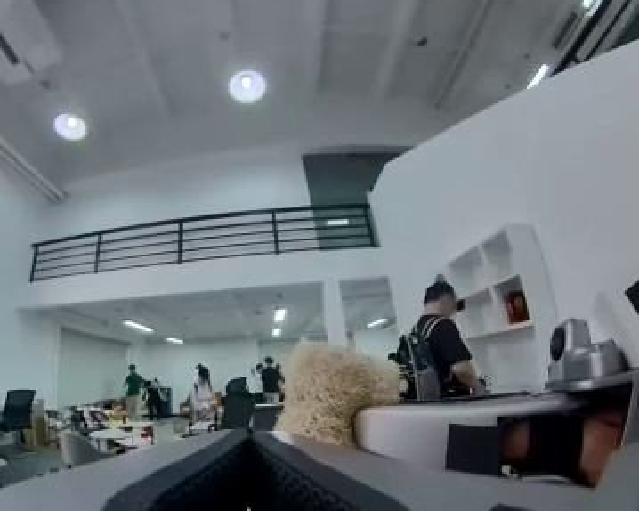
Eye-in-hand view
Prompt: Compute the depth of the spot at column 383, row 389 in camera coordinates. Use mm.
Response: About 152 mm

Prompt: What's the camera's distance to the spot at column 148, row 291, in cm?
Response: About 340.4 cm

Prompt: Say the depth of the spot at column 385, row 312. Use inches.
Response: About 219.1 in

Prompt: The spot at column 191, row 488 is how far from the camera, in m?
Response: About 0.055 m

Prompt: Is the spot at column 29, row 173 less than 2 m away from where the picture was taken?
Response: Nope

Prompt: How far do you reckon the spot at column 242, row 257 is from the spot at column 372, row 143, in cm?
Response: About 321.4 cm

